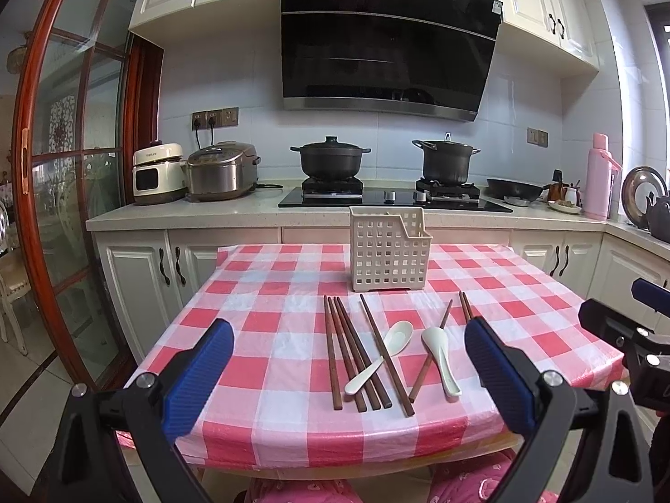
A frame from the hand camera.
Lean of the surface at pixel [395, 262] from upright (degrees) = 1
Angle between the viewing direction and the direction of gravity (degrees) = 70
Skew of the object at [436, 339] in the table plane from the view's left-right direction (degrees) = 89
